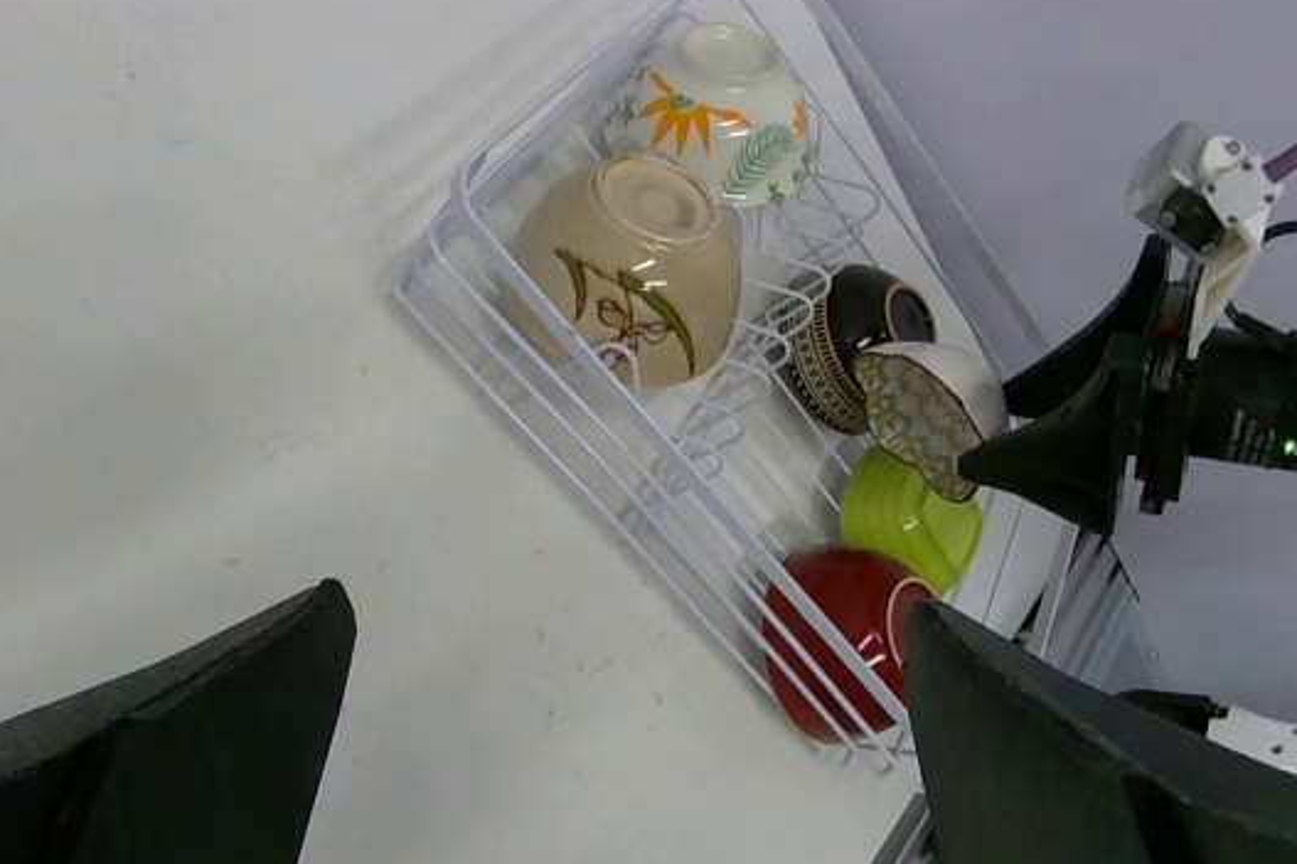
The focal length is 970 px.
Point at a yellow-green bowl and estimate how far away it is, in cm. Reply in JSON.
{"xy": [894, 518], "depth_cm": 58.9}
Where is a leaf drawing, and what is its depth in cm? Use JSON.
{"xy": [761, 151], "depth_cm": 50.2}
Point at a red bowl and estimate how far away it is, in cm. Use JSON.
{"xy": [860, 592], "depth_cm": 51.5}
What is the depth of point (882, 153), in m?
0.77
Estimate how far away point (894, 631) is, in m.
0.51
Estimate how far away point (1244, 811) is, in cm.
7.0
